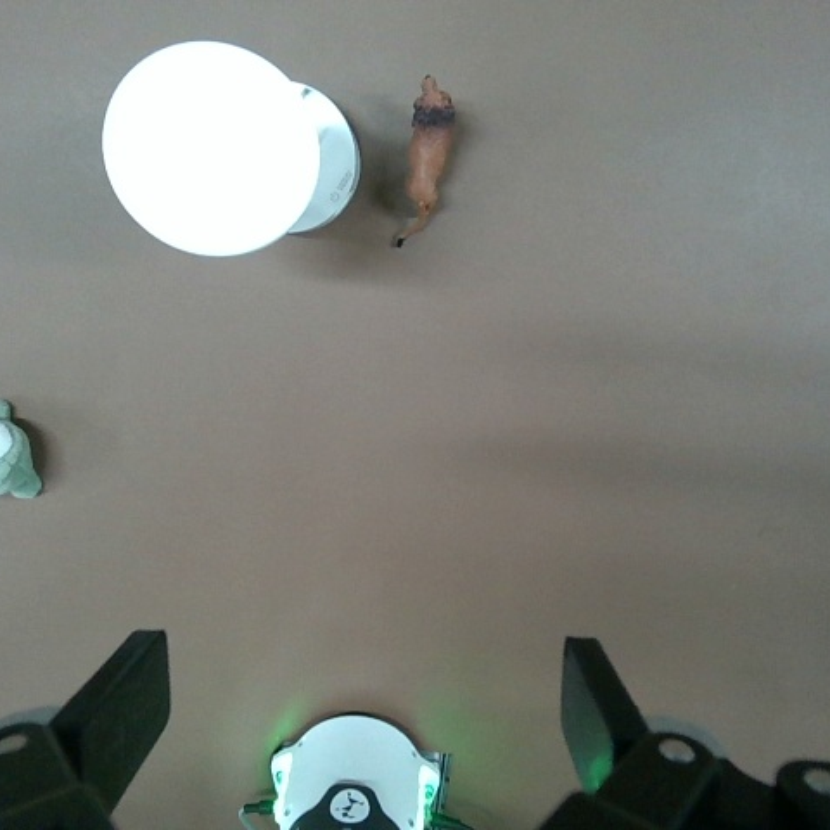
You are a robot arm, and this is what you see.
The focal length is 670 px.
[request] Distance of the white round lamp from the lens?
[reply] 366 mm.
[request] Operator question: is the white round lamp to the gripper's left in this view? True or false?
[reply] True.
